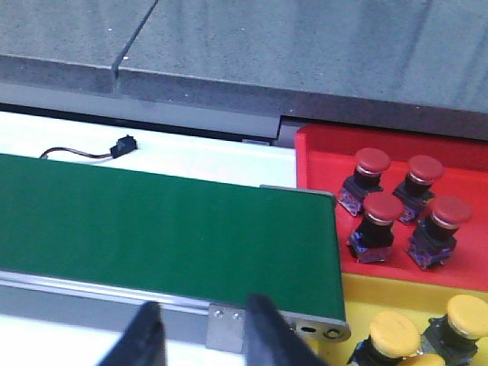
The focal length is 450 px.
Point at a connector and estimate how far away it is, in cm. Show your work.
Position in the image: (126, 144)
Opposite edges: (110, 151), (135, 140)
Size in the image = sqrt((135 - 110)**2 + (151 - 140)**2) = 27 px
True size ~ 3.7 cm
Depth = focal length * true size / size in the image = 450 * 3.7 / 27 = 61.7 cm
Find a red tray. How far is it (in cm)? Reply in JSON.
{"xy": [327, 148], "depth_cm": 62.3}
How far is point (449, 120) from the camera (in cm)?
56.0
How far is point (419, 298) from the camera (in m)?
0.45
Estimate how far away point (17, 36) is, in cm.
63.6
